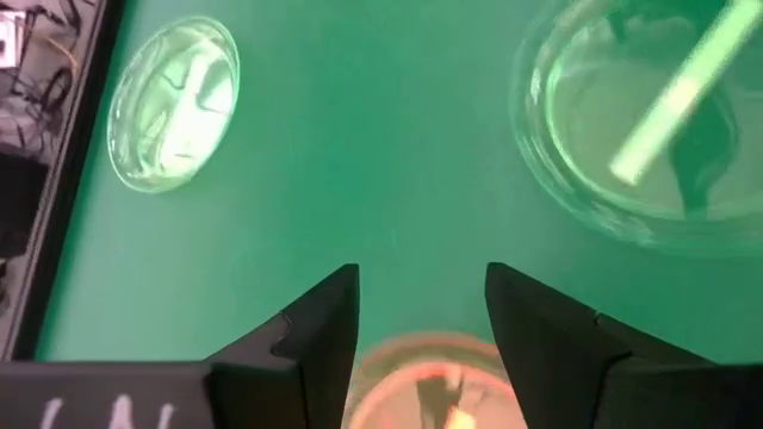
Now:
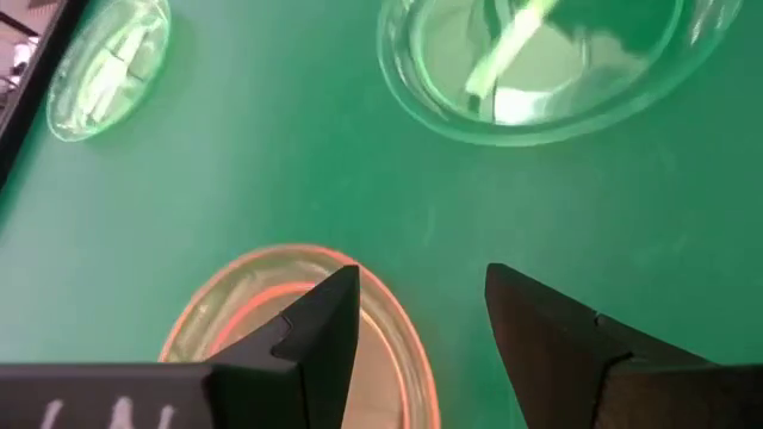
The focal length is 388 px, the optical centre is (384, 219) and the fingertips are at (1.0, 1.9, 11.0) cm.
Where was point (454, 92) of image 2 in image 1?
[595, 171]
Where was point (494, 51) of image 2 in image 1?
[642, 133]
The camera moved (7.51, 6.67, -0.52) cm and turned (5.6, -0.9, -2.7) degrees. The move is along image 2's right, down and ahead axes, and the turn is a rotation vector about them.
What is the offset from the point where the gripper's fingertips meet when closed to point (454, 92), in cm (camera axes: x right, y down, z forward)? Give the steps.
Same point in image 1: (595, 171)
Lens distortion: small
Without the rotation = (595, 171) rotated by (-5.6, 0.9, 2.7) degrees = (603, 219)
Shift in x = 603 - 454 = 149 px
Pixels from centre = 603 - 384 = 219 px
Depth = (focal length · move right - pixels from centre · move ahead) / shift = (388 · 7.51 - 219 · (-0.52)) / 149 = (2913.88 - (-113.88)) / 149 = 3027.76 / 149 = 20.3 cm
Right of the camera = (x - centre x) · depth / focal length = (454 - 384) · 20.3 / 388 = 3.7 cm
Down from the camera = (y - centre y) · depth / focal length = (92 - 219) · 20.3 / 388 = -6.6 cm
From the fingertips = (right, down, depth) - fingertips = (3.7, -6.6, 20.3) - (1.0, 1.9, 11.0) = (2.7, -8.5, 9.3) cm
Between the fingers? no
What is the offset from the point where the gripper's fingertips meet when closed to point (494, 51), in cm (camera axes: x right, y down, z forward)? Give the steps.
Same point in image 1: (642, 133)
Lens distortion: small
Without the rotation = (642, 133) rotated by (-5.6, 0.9, 2.7) degrees = (650, 184)
Shift in x = 650 - 494 = 156 px
Pixels from centre = 650 - 384 = 266 px
Depth = (focal length · move right - pixels from centre · move ahead) / shift = (388 · 7.51 - 266 · (-0.52)) / 156 = (2913.88 - (-138.32)) / 156 = 3052.2 / 156 = 19.6 cm
Right of the camera = (x - centre x) · depth / focal length = (494 - 384) · 19.6 / 388 = 5.6 cm
Down from the camera = (y - centre y) · depth / focal length = (51 - 219) · 19.6 / 388 = -8.5 cm
From the fingertips = (right, down, depth) - fingertips = (5.6, -8.5, 19.6) - (1.0, 1.9, 11.0) = (4.6, -10.4, 8.6) cm
Between the fingers? no
